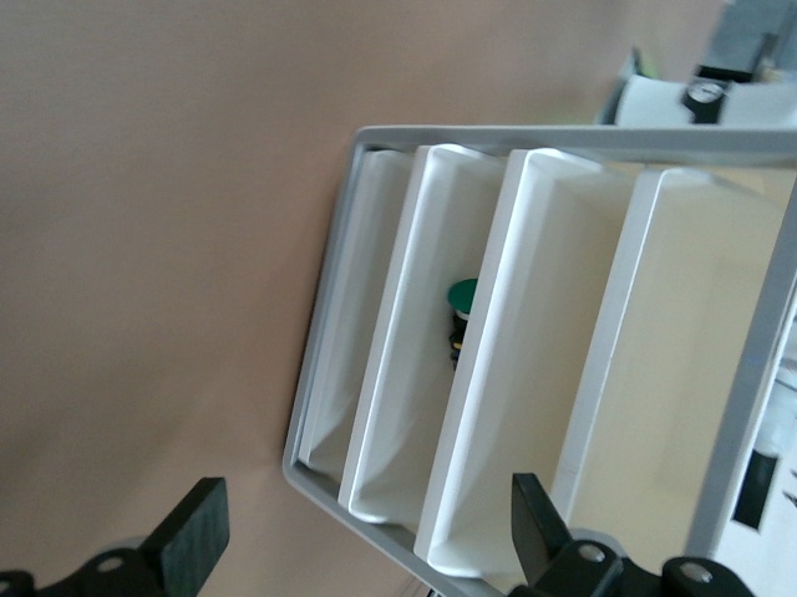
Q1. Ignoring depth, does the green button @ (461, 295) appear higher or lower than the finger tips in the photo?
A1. higher

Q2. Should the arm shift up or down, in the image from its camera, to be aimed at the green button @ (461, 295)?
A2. up

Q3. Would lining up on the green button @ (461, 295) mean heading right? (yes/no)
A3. yes

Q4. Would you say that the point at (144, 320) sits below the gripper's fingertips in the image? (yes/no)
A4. no

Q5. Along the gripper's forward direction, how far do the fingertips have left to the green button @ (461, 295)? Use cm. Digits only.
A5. 20.4

